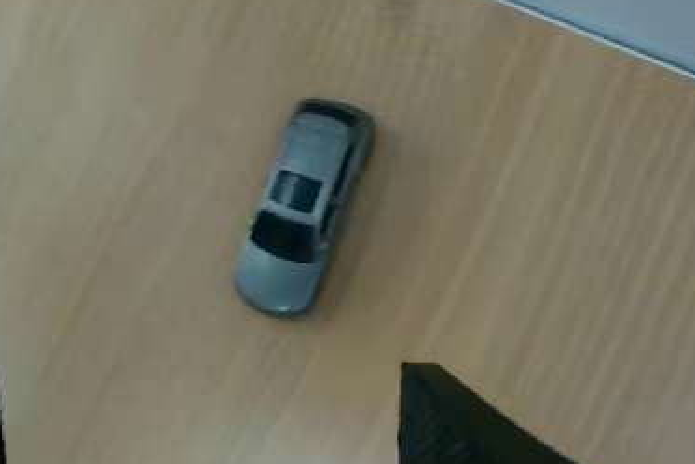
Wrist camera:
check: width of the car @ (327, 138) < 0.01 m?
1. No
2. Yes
1
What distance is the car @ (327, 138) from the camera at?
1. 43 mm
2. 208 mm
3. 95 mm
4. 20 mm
2
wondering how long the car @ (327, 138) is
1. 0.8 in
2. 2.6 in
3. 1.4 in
2
